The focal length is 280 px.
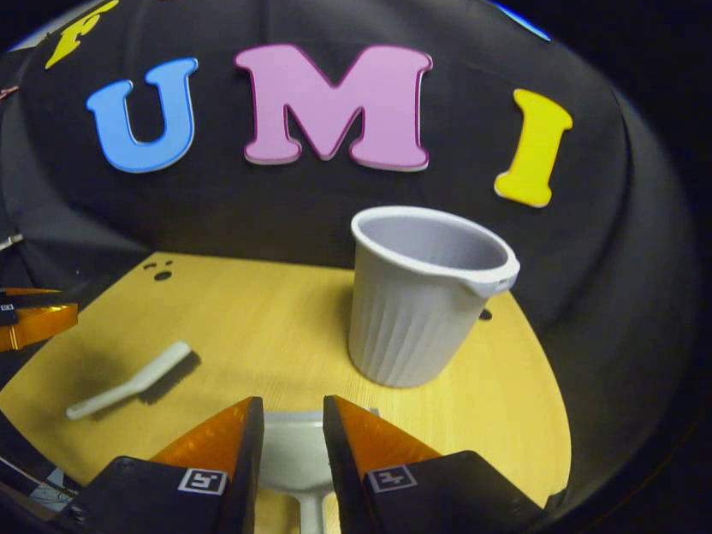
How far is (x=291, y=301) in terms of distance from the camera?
557mm

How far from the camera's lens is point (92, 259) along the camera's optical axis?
1.911 feet

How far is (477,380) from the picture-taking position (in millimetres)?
396

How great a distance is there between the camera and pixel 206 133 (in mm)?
449

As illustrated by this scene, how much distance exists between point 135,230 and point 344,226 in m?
0.61

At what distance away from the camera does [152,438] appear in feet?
0.73

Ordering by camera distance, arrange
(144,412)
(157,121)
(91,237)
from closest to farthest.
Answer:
(144,412), (157,121), (91,237)

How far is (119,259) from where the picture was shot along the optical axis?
631 mm

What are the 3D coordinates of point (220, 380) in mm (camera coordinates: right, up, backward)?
(-202, -201, -351)

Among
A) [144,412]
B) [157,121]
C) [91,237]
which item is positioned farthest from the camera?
[91,237]

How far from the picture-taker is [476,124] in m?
0.43

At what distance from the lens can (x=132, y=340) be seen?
1.255ft

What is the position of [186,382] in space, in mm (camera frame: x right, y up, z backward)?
(-255, -207, -328)

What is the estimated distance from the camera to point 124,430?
215mm

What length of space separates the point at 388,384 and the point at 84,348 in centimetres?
60.0

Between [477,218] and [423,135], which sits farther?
[477,218]

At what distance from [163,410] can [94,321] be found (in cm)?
36.2

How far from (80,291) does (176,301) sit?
16.30 inches

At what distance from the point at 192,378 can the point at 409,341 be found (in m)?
0.33

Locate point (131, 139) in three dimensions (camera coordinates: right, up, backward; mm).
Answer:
(-493, 367, -412)

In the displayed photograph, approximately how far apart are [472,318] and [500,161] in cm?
39.0

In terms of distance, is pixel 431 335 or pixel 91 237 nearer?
pixel 431 335

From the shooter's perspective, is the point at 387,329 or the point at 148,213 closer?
the point at 387,329
